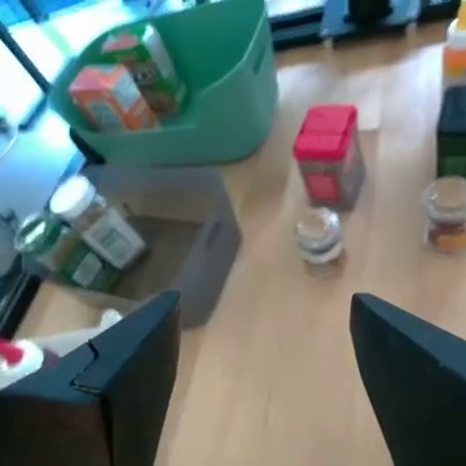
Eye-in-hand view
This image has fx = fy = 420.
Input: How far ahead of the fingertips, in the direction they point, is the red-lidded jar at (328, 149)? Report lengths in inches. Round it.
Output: 11 in from the fingertips.
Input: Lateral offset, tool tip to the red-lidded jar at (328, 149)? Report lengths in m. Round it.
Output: 0.08 m to the right, more or less.
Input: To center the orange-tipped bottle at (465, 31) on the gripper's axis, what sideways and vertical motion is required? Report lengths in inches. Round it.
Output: You'd move 8 in to the right and 4 in up.
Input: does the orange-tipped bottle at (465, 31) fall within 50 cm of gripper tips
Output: yes
